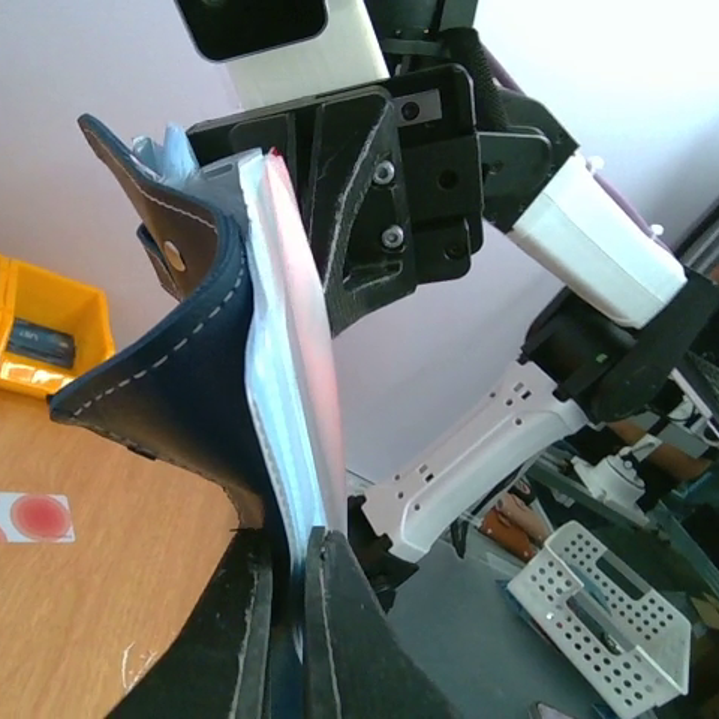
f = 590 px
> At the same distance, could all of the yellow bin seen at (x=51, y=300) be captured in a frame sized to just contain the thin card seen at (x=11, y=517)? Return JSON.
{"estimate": "no"}
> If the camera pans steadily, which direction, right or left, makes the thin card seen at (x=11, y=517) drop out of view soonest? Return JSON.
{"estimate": "right"}
